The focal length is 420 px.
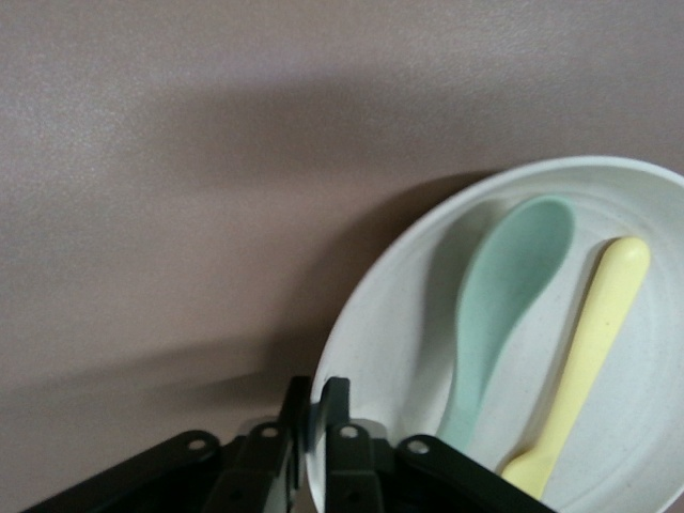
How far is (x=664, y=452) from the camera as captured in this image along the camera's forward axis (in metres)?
0.196

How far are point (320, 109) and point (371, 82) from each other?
0.020 m

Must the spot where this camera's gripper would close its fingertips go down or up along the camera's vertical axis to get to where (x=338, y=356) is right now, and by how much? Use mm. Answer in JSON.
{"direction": "up", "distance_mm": 27}

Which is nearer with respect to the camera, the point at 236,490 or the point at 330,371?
the point at 236,490

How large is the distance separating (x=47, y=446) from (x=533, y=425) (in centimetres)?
20.0

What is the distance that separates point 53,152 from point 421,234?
0.388 feet

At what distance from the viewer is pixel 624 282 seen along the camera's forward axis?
0.169 metres

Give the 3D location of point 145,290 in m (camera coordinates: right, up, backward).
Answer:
(-0.068, -0.010, -0.141)

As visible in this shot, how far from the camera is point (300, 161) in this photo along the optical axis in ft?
0.461

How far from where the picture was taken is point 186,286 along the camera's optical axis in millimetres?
144

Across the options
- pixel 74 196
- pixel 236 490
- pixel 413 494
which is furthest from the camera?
pixel 74 196

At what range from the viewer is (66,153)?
0.125 meters

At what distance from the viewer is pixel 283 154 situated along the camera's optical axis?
0.139 m

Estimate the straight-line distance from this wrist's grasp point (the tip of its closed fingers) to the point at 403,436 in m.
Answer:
0.037

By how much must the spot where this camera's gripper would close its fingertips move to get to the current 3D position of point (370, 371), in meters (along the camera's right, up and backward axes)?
(0.020, 0.020, 0.005)

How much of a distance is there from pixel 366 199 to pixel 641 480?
0.194 metres

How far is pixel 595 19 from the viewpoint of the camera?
0.488ft

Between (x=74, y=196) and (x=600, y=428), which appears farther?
(x=600, y=428)

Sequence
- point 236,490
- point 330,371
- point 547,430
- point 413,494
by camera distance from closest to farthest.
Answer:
point 236,490 → point 413,494 → point 330,371 → point 547,430

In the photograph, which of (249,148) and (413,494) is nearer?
(413,494)

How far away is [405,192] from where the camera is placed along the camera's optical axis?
152 mm

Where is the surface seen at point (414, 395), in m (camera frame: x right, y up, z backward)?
(0.028, -0.055, -0.169)

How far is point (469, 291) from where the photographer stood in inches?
5.80

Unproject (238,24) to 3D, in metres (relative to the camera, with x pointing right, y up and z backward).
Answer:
(-0.032, 0.072, -0.125)

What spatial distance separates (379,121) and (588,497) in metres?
0.209

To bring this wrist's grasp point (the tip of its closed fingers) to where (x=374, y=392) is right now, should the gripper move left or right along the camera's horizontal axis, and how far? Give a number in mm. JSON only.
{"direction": "right", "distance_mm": 22}
